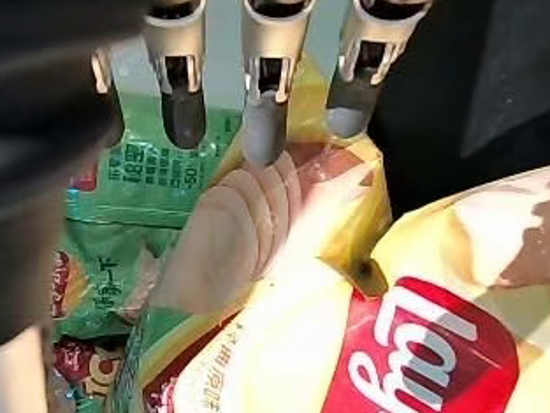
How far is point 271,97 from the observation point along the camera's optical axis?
17.5 cm

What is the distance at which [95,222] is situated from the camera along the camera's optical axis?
30.0 cm

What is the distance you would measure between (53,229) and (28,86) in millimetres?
20

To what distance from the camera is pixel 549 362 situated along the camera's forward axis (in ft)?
0.417

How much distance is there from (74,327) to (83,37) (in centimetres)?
28.2

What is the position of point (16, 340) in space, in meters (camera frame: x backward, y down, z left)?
(-0.065, 0.017, 0.033)

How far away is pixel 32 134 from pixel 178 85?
117mm

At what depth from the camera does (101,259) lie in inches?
11.86

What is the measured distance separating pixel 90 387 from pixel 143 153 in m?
0.147

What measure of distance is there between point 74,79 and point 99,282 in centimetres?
26.2

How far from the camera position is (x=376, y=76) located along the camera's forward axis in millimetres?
162

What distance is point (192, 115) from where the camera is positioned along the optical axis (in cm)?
18.3

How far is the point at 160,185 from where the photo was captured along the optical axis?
12.42 inches

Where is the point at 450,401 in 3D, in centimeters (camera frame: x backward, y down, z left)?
(-13.6, 4.7, -4.1)

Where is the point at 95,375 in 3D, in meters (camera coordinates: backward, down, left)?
(-0.321, 0.104, 0.110)

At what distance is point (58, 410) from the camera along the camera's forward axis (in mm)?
314

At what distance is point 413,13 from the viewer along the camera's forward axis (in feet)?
0.455
